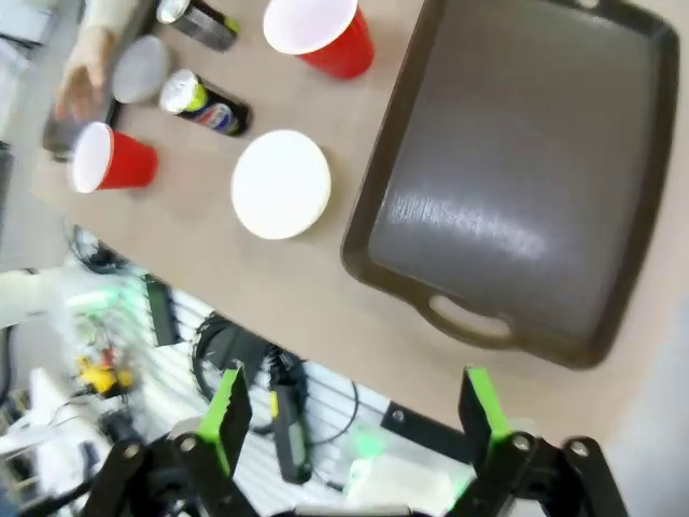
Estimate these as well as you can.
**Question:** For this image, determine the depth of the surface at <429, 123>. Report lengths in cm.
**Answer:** 37.5

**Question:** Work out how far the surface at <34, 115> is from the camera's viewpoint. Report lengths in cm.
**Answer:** 224.8

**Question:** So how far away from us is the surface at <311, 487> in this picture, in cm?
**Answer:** 61.4

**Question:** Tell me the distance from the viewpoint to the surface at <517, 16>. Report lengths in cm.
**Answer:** 33.2

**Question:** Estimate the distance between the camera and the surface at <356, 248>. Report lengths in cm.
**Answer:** 40.0

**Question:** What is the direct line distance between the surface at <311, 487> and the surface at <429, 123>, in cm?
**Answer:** 60.5

